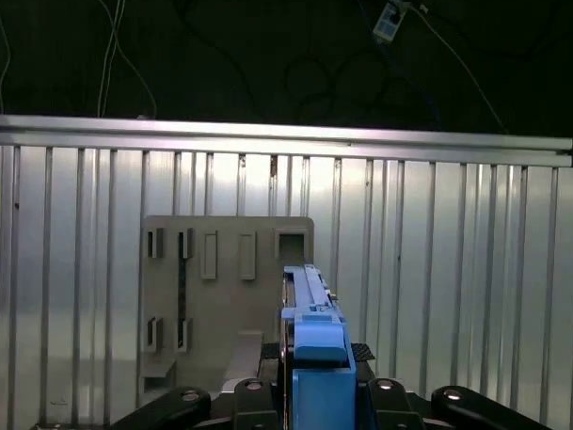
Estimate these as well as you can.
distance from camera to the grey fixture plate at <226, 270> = 18 in
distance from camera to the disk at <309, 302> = 7 in
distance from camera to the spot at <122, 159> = 18 in
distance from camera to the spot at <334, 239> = 19 in
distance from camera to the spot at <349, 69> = 51 in
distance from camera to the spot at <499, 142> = 18 in
